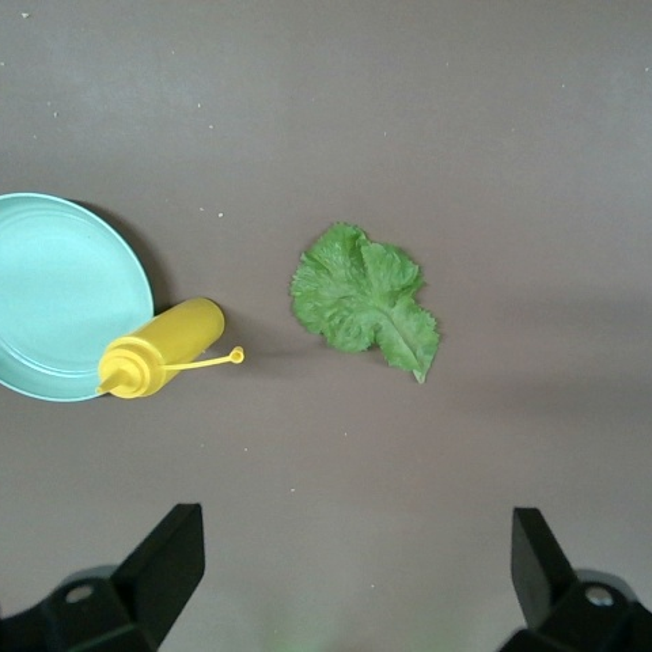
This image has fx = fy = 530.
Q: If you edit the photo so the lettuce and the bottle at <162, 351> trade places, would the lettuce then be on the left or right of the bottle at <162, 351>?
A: left
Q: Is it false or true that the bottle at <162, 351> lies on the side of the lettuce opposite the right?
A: true
